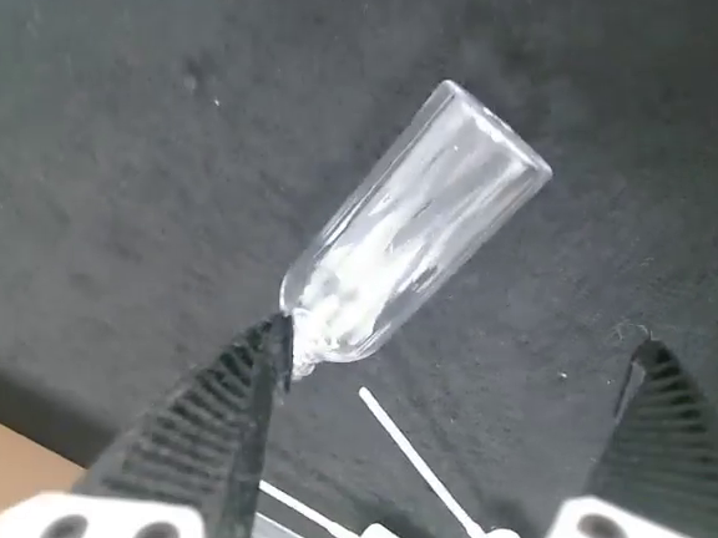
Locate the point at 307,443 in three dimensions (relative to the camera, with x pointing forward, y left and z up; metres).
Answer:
(0.243, 0.022, -0.075)

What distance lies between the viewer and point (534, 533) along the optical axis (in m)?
0.236

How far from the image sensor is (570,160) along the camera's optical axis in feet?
0.596

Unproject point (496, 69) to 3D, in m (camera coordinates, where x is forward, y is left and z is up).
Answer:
(0.176, -0.043, 0.062)

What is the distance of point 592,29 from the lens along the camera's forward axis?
16.7 centimetres

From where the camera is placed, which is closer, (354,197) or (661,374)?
(661,374)

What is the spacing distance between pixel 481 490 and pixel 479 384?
0.049m

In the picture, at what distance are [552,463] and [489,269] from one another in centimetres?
8.4

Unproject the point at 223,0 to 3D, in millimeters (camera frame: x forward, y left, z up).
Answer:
(184, 44, 88)

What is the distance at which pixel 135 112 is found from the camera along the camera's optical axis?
20.4 cm

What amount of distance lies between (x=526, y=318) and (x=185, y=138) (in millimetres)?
139

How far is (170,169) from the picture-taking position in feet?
0.688

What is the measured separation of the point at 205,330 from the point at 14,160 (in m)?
0.101

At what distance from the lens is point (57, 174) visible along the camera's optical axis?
8.65 inches

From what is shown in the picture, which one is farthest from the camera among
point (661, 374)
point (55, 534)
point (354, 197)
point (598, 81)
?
point (354, 197)

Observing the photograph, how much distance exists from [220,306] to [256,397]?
126mm

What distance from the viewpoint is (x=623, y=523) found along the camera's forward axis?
7.3 centimetres

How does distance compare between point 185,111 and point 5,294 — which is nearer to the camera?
point 185,111

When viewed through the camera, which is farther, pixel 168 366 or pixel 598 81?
pixel 168 366

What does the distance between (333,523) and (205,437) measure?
0.184 meters

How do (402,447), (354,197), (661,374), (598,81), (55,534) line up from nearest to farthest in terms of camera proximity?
(55,534) → (661,374) → (598,81) → (354,197) → (402,447)

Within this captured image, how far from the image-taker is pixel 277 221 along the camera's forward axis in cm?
20.9

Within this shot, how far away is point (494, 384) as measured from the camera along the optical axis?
0.707 ft
